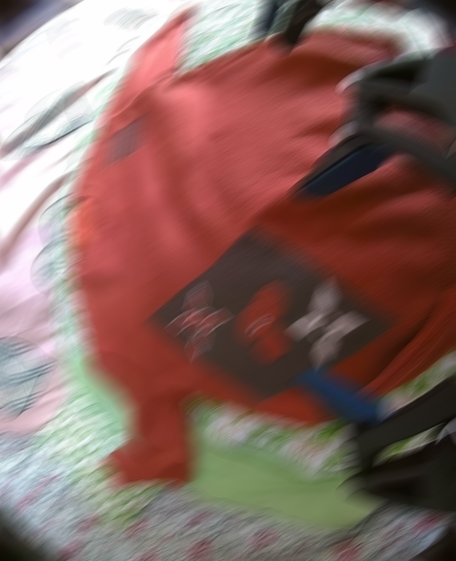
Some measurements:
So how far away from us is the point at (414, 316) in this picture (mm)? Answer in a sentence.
The camera is 148 millimetres from the point at (414, 316).
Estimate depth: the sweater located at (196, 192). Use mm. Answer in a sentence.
Its depth is about 250 millimetres.
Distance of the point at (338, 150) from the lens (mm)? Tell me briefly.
69 millimetres, roughly.
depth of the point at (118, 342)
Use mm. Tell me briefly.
Maybe 314 millimetres.
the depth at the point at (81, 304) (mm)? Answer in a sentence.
That's 359 millimetres.
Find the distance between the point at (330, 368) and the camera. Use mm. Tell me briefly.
Looks like 189 millimetres.
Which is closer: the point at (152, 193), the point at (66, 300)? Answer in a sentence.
The point at (152, 193) is nearer the lens.
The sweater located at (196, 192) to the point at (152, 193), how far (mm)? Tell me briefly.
Roughly 78 millimetres in a straight line.
